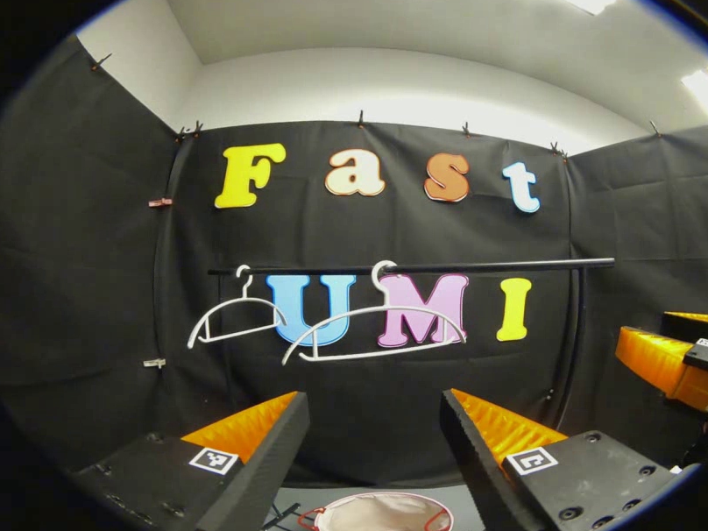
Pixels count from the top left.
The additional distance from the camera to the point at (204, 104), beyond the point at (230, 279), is 53.3cm.
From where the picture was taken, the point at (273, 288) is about 99.9cm away.
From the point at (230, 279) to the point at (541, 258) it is 124.8cm.
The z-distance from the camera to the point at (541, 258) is 97.7cm.
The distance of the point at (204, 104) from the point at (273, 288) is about 171.9cm.
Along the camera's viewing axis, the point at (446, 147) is 107.8cm out.
